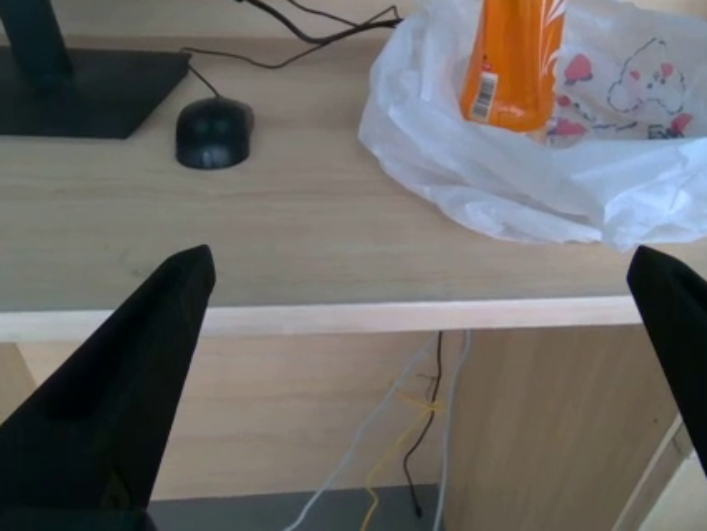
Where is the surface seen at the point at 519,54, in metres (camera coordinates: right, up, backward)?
(0.116, 0.145, -0.376)

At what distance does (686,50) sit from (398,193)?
249 mm

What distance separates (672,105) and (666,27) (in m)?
0.06

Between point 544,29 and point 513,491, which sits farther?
point 513,491

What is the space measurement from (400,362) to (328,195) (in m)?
0.62

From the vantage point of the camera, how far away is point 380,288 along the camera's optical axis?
27.6 centimetres

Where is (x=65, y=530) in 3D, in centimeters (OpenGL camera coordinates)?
(-3.3, -3.1, -6.4)

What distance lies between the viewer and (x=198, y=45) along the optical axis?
63.0 cm

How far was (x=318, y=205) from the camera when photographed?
0.35 metres

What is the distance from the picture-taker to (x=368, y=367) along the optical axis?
36.89 inches

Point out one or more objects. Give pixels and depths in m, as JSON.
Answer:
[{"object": "shopping bag", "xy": [604, 158], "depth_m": 0.225}]

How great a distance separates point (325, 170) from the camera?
0.39m

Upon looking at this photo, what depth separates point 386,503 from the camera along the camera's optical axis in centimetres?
110.6

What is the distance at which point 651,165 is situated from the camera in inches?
8.56

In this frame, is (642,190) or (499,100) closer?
(642,190)

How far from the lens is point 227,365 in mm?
921

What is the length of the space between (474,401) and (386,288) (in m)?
0.62

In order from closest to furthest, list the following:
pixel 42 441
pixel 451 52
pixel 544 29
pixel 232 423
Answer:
1. pixel 42 441
2. pixel 544 29
3. pixel 451 52
4. pixel 232 423
